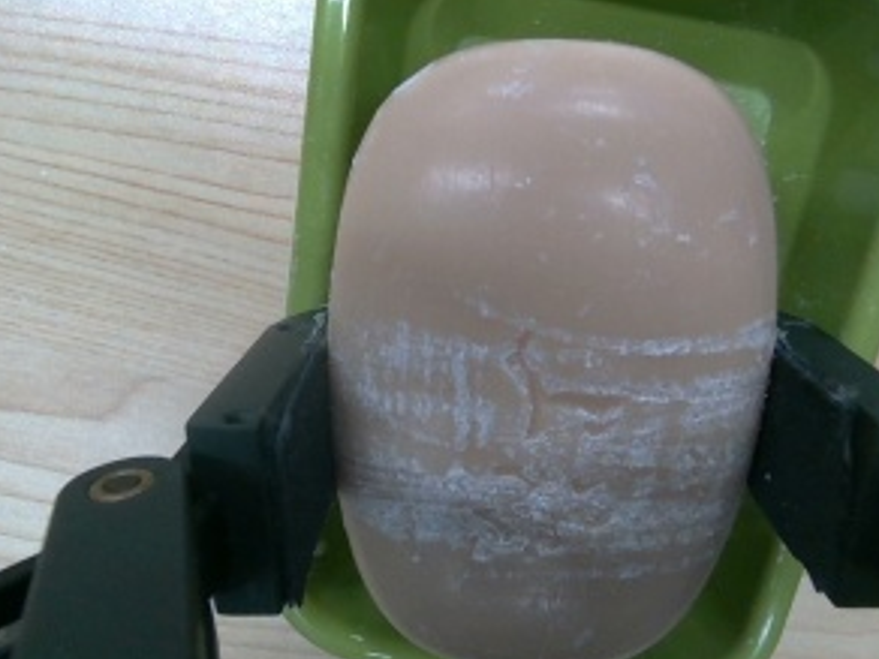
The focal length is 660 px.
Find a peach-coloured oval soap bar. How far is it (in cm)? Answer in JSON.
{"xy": [555, 269], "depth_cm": 5.9}
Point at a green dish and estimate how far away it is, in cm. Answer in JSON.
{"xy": [829, 49], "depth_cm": 9.9}
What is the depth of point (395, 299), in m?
0.06
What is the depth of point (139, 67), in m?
0.12
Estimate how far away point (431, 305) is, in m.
0.06
